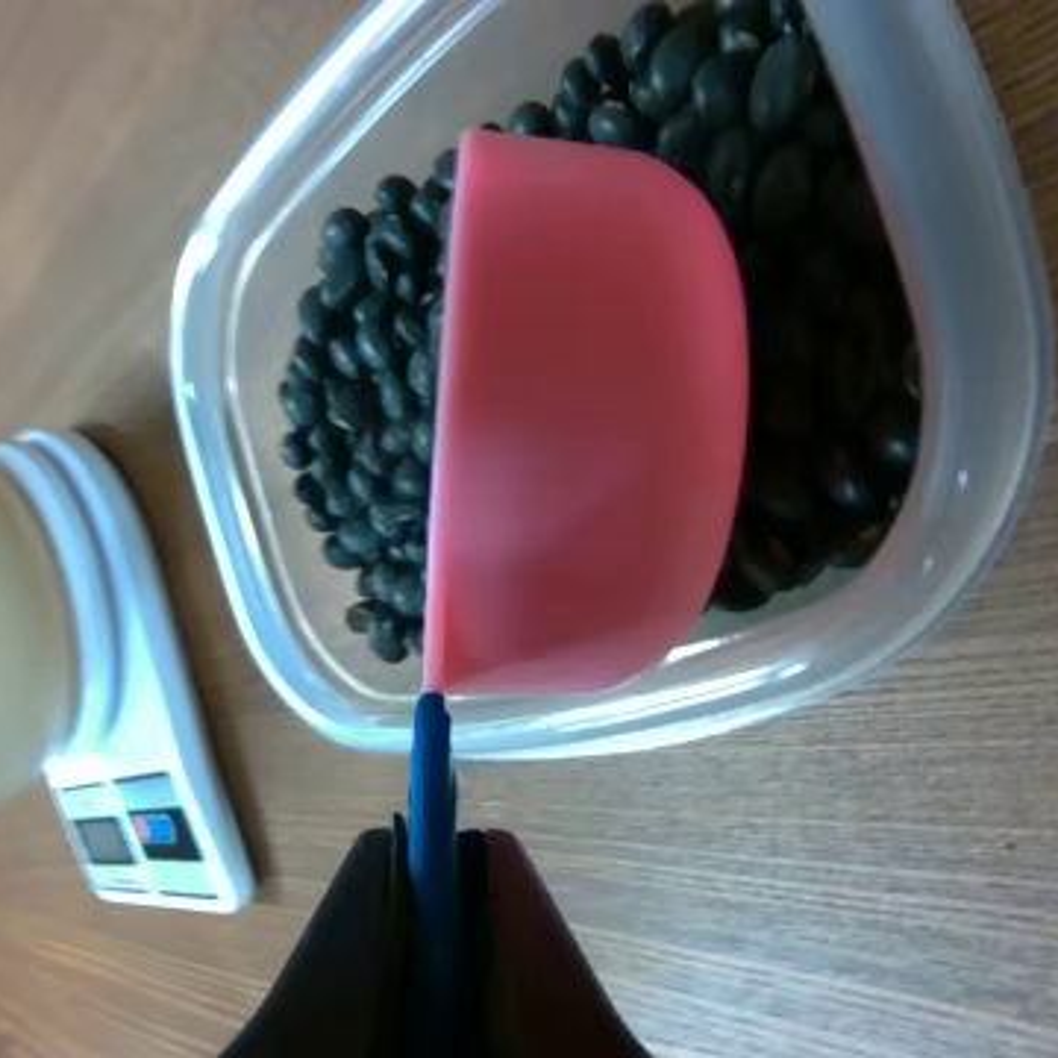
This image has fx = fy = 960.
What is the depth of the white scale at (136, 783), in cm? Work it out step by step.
True size ~ 21.5 cm
Edge pixels: (29, 432), (174, 907)
Size in the image = sqrt((174 - 29)**2 + (907 - 432)**2) = 497 px
Distance from the camera = focal length * true size / size in the image = 960 * 21.5 / 497 = 41.5 cm
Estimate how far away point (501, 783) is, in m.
0.269
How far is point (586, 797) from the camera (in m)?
0.246
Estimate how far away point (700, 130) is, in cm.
14.2
